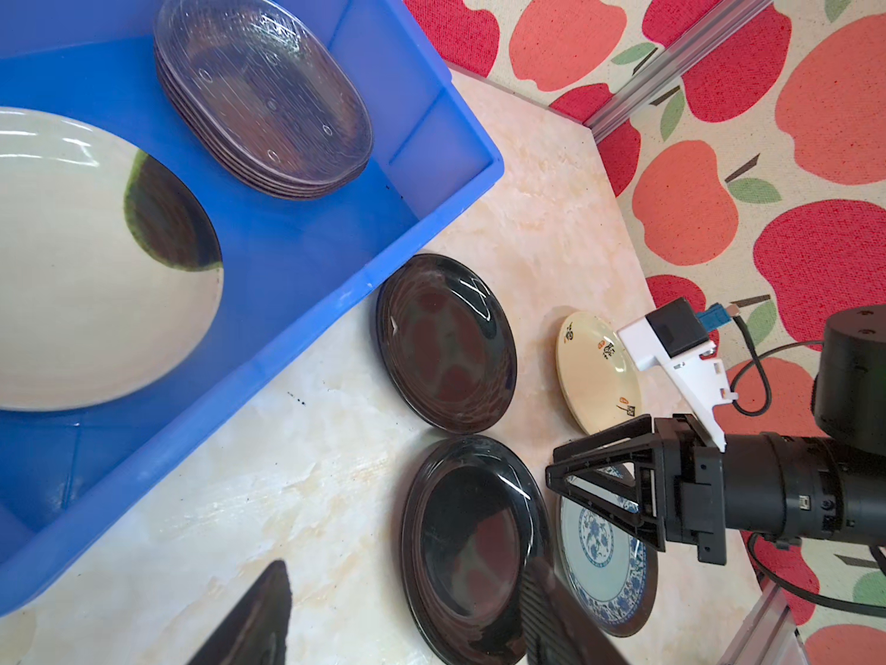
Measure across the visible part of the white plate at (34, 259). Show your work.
True span ≈ 14.8 cm
Edge pixels: (34, 111), (34, 410)
Span in the image = 410 − 111 = 299 px
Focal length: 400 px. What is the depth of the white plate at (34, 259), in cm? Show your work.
Depth = focal length × true span ÷ span in the image = 400 × 14.8 ÷ 299 = 19.8 cm
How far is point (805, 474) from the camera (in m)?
0.228
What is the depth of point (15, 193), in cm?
20.4
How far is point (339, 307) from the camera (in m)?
0.193
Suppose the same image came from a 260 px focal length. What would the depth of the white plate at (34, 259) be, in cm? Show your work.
Depth = focal length × true span ÷ span in the image = 260 × 14.8 ÷ 299 = 12.9 cm
